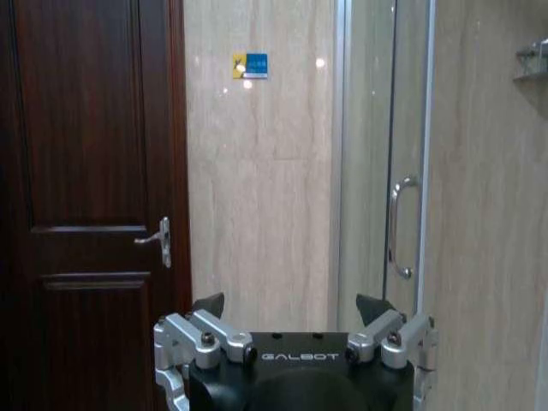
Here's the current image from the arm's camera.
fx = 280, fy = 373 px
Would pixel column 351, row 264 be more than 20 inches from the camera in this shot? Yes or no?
yes

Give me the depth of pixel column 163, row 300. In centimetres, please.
109.0

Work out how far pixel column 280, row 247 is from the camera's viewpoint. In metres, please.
1.004

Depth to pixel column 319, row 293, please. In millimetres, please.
1032

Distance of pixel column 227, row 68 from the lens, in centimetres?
93.6

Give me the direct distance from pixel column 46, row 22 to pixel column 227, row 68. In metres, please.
0.661

